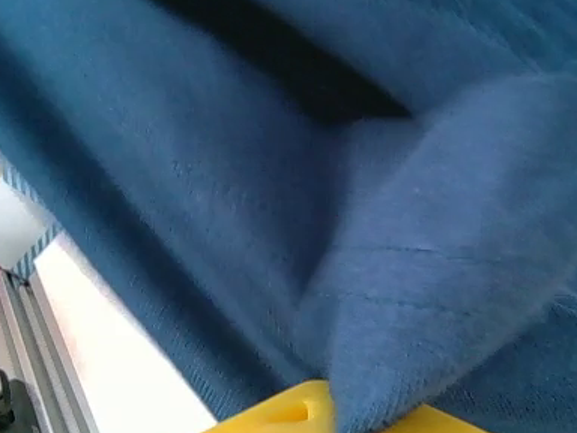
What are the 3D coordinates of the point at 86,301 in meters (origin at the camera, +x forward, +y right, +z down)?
(0.591, -0.195, 0.082)

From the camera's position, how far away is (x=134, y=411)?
18.33 inches

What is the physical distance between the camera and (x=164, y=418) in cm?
44.3

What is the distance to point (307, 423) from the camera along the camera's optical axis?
0.256 feet

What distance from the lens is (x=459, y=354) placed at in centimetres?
7.5

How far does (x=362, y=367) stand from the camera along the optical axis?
7.6cm

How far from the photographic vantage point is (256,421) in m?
0.079

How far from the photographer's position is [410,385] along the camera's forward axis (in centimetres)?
7.2

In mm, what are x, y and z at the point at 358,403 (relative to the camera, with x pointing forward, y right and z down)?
(73, 9, 23)

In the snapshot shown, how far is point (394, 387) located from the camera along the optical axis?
0.071m

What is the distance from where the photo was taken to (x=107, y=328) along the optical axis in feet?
1.788

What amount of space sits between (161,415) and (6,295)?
33.7cm

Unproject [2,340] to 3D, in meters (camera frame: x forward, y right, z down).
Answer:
(0.637, -0.296, 0.128)
